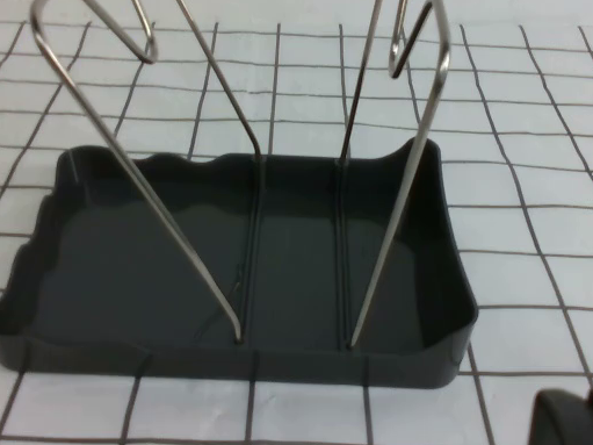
Q: What's the range from the camera to the point at x=240, y=273?
A. 4.4 centimetres
B. 36.0 centimetres
C. 8.8 centimetres
D. 17.8 centimetres
A: B
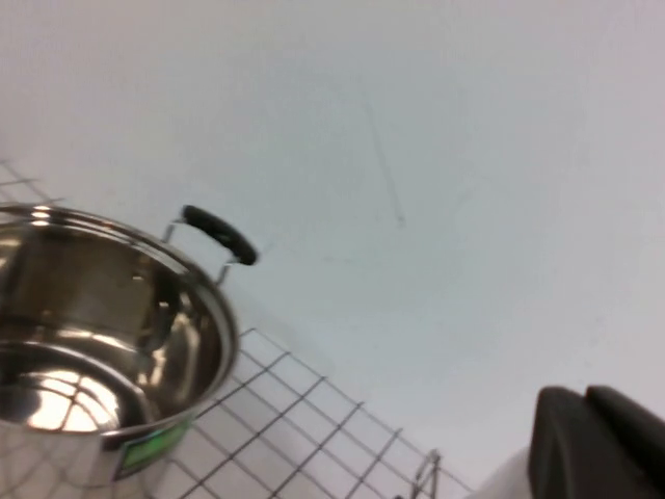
Q: What's the range from the camera to the point at x=635, y=286?
A. 52.1 centimetres
B. 79.3 centimetres
A: A
